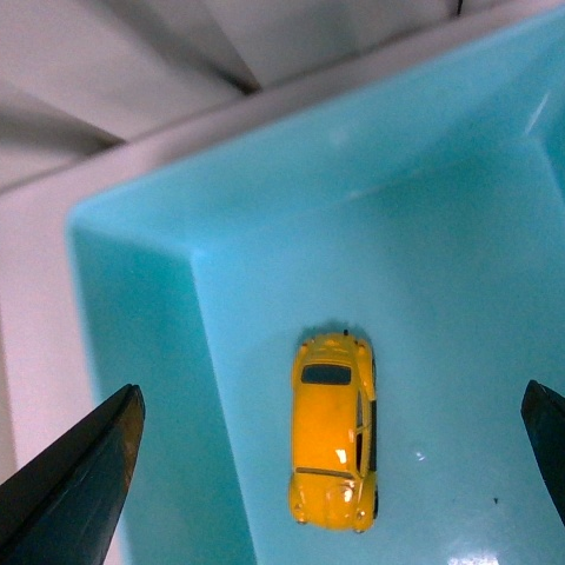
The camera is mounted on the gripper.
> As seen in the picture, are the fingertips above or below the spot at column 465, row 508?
above
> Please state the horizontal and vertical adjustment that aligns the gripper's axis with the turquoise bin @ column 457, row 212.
right 0.090 metres and down 0.026 metres
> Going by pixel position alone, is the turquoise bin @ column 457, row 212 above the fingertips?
yep
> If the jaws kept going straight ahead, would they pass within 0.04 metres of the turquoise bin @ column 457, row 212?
nope
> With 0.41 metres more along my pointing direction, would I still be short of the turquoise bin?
nope
